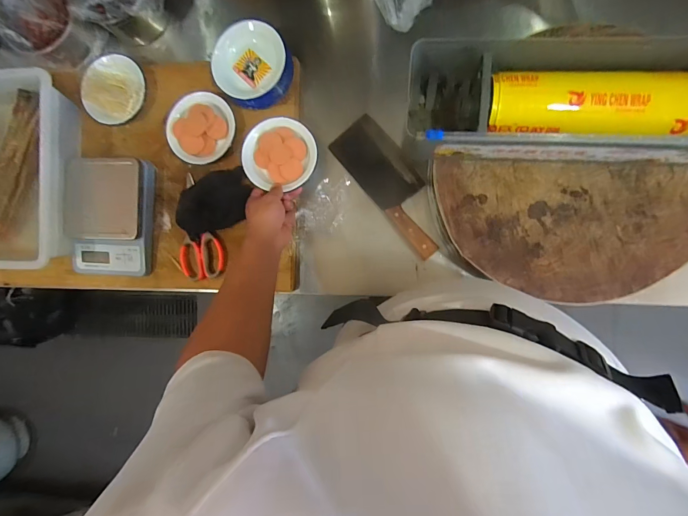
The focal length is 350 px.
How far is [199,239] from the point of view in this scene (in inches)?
26.34

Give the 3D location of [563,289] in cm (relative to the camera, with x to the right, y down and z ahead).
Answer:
(33.7, 4.9, 53.1)

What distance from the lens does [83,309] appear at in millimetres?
1670

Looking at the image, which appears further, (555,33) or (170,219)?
(170,219)

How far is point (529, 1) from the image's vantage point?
77.0cm

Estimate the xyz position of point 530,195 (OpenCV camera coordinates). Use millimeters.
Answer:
(288, -97, 535)

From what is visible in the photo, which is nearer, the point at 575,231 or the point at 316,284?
the point at 575,231

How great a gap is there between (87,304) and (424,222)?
1765mm

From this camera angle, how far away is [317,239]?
668 millimetres

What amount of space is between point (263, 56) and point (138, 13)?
263 mm

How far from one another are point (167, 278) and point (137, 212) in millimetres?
140

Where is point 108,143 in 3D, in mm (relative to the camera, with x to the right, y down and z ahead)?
(-480, -233, 706)

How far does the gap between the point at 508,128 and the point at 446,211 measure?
0.147m

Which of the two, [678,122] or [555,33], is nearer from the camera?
[678,122]

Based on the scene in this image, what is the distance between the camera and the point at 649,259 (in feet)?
1.708

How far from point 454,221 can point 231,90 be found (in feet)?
1.491

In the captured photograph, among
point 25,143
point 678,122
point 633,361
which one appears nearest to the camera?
point 678,122

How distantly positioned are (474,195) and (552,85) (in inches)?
6.78

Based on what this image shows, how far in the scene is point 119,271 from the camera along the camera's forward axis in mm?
680

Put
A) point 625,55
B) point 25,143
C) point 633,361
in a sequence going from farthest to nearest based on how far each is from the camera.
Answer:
point 633,361 → point 25,143 → point 625,55

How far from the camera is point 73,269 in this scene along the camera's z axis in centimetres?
69.8

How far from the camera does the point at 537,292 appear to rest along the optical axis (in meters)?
0.536

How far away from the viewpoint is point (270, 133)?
0.624 meters
